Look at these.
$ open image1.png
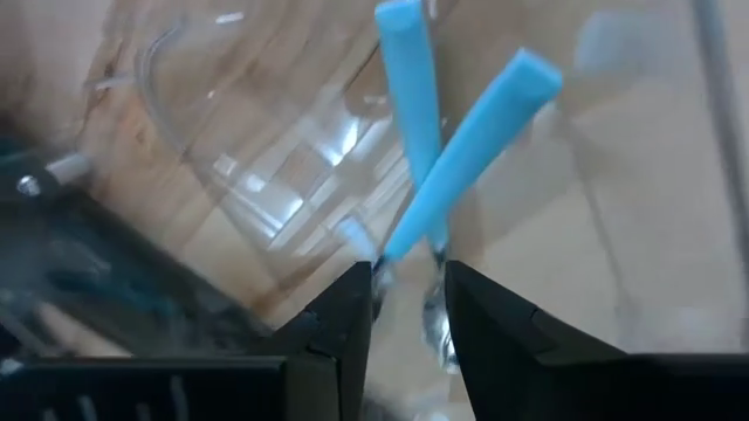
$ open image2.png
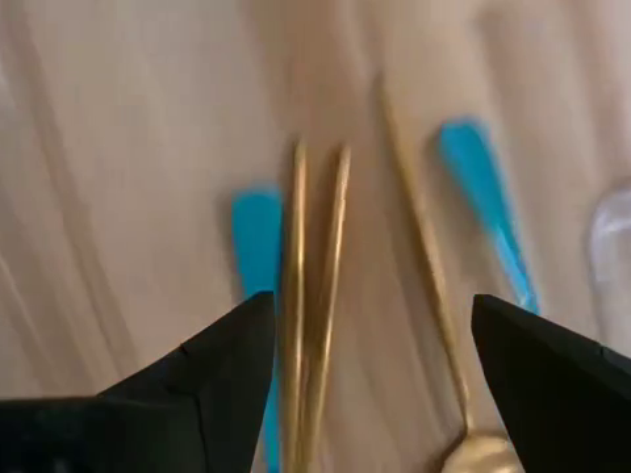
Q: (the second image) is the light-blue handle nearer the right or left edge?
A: right
